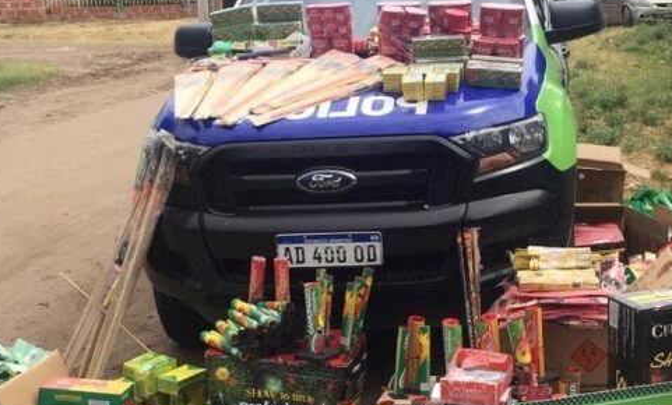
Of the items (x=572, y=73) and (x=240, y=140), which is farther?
(x=572, y=73)

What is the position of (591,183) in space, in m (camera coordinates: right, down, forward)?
(1.60, -0.12, 7.07)

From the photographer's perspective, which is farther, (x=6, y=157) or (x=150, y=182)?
(x=6, y=157)

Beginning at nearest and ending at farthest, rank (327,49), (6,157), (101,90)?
(327,49) → (6,157) → (101,90)

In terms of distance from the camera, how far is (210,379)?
4861 millimetres

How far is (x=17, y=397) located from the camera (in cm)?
481

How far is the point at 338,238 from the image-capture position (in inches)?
193

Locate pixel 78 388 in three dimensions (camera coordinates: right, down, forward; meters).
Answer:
(-1.08, 0.79, 4.87)

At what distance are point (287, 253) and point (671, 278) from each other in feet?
5.71

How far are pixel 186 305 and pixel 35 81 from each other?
1394 cm

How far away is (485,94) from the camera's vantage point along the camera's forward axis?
5.21m

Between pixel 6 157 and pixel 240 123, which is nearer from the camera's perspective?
pixel 240 123

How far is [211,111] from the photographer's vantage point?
5.29 meters

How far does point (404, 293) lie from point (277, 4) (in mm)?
2179

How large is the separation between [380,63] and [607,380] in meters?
1.96

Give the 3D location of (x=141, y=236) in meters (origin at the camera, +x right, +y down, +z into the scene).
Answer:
(-0.88, 0.16, 5.23)

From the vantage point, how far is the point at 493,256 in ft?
16.4

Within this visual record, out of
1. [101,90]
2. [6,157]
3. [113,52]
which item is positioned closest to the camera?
[6,157]

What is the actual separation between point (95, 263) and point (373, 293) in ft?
10.7

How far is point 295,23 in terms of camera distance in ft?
20.9

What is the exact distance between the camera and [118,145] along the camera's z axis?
1269 cm

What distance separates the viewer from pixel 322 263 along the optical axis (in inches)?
195

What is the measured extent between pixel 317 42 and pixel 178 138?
4.08 feet
